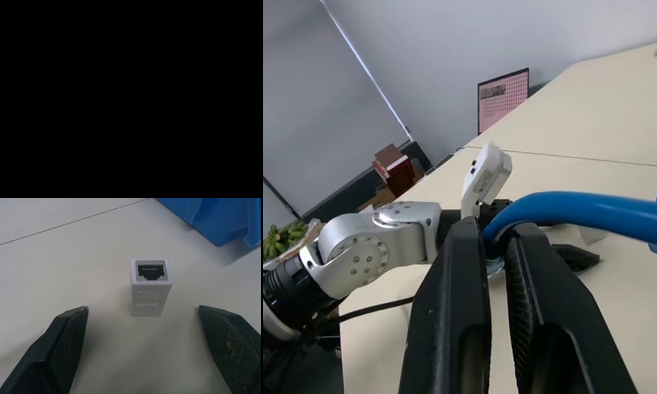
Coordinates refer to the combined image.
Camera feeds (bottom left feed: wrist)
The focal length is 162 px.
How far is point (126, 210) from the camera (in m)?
0.179
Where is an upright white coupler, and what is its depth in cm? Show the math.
Location: (151, 286)
Edge pixels: (131, 287), (170, 288)
Span in pixels = sqrt((170 - 131)^2 + (288 - 287)^2) = 39 px
Real span ≈ 2.0 cm
Depth = focal length * real span / span in pixels = 162 * 2.0 / 39 = 8.3 cm
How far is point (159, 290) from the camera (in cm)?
8.4
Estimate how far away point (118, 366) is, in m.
0.086
